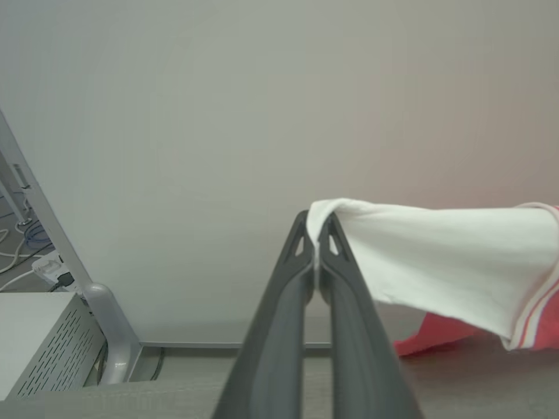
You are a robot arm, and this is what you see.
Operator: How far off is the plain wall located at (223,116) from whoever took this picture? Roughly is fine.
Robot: about 0.30 m
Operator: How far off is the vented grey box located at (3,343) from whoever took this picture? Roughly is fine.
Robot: about 0.48 m
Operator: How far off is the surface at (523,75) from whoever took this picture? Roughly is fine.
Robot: about 0.25 m
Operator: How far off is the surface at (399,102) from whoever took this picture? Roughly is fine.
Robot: about 0.28 m
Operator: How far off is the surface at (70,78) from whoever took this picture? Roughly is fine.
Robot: about 0.29 m
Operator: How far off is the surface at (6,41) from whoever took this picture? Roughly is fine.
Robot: about 0.27 m
